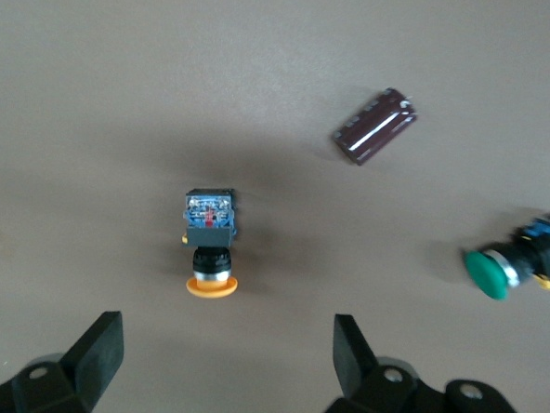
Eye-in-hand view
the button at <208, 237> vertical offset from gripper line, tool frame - up 14 millimeters
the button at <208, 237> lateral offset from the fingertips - left 22 millimeters
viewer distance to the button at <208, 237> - 264 millimeters
